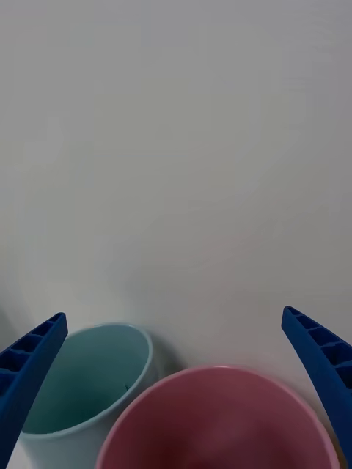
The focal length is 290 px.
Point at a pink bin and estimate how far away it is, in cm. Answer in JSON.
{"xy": [215, 418], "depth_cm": 28.4}
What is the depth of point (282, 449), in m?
0.250
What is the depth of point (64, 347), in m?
0.382
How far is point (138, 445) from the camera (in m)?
0.253
